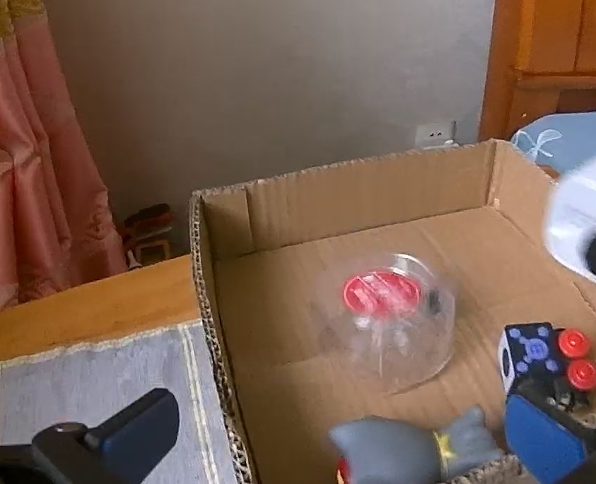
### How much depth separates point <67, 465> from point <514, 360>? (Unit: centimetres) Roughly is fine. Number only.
18

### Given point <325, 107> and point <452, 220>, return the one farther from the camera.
point <325, 107>

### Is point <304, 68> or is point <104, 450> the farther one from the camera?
point <304, 68>

